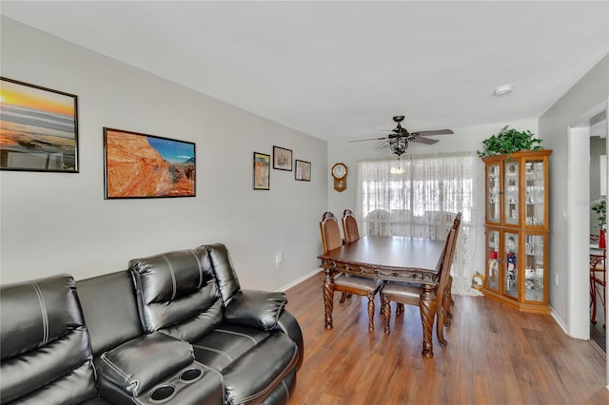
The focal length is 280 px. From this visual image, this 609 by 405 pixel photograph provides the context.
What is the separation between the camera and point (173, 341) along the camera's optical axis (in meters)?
1.54

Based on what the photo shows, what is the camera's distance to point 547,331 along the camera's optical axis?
291 cm

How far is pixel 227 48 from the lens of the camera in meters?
2.01

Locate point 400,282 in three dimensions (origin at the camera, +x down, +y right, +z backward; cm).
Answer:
(85, 101, -294)

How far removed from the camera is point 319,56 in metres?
2.12

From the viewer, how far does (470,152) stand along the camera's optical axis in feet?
14.1

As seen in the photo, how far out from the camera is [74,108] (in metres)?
1.93

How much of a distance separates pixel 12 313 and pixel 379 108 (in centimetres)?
348

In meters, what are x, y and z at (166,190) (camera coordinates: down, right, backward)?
(-0.11, -1.26, -2.55)

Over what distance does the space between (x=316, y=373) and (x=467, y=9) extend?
2685 millimetres

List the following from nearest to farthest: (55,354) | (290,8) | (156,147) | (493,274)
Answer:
(55,354) → (290,8) → (156,147) → (493,274)

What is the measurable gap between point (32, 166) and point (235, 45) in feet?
4.96

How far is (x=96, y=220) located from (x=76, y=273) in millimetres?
387

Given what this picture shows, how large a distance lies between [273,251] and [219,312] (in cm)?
193

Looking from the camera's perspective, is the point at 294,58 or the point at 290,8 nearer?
the point at 290,8

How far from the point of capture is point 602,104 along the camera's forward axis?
2.19 m

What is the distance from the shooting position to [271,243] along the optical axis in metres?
3.98

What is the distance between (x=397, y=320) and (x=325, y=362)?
1.19m

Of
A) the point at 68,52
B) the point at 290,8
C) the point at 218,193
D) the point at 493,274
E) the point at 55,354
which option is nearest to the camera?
the point at 55,354

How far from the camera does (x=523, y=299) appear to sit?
3.47 meters

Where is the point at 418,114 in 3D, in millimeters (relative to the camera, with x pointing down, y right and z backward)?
(-1135, 1466, -3605)

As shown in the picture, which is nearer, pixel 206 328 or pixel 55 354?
pixel 55 354

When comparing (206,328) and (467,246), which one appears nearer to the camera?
(206,328)
